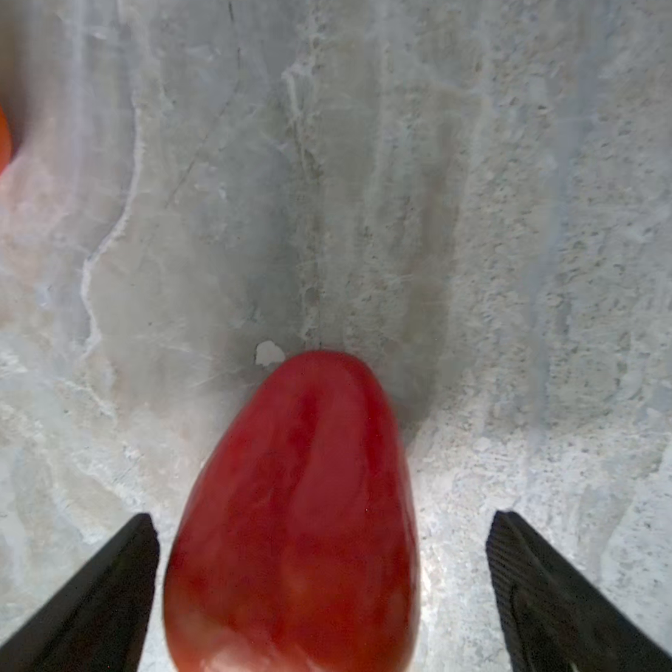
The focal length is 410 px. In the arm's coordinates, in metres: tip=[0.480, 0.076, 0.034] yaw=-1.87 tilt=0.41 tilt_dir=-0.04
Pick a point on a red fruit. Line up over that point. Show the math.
Red fruit: pixel (291, 582)
Going straight down, the gripper lands at: (319, 537)
Gap right in the image ≈ -0.004 m
Gap up in the image ≈ 0.003 m
Image right, in the arm's axes = (cos(yaw), sin(yaw)) = (cos(-1.87), sin(-1.87)) = (-0.295, -0.956)
Image up, in the arm's axes = (-sin(yaw), cos(yaw)) = (0.956, -0.295)
Move = gap right × image right + gap up × image up = -0.004 × (-0.295, -0.956) + 0.003 × (0.956, -0.295) = (0.004, 0.003) m
Target = tip + move = (0.480, 0.076) + (0.004, 0.003) = (0.484, 0.079) m
Distance to move = √(0.004² + 0.003²) = 0.005 m
Lined up before moving (within 0.02 m)? 0.005 < 0.02, so yes
